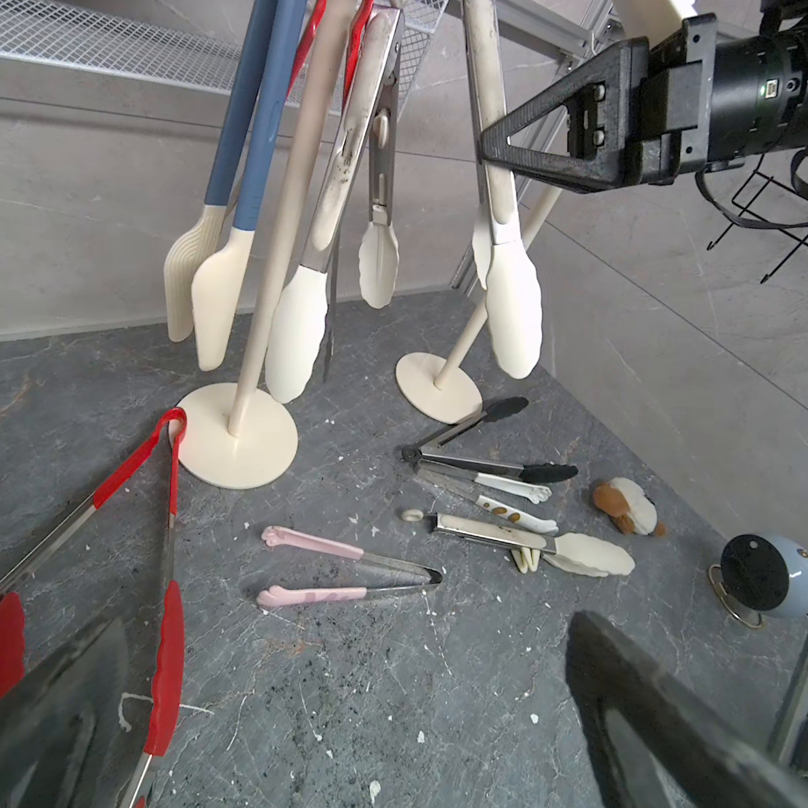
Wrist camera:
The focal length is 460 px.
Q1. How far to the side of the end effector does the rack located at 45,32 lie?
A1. 8 inches to the left.

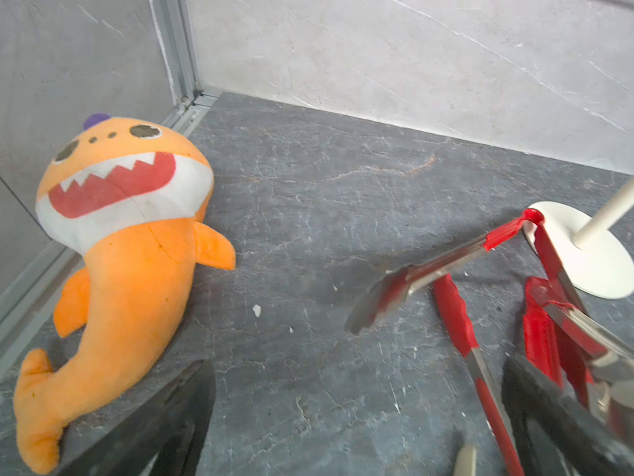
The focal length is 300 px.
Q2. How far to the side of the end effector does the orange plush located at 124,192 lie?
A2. 7 inches to the left.

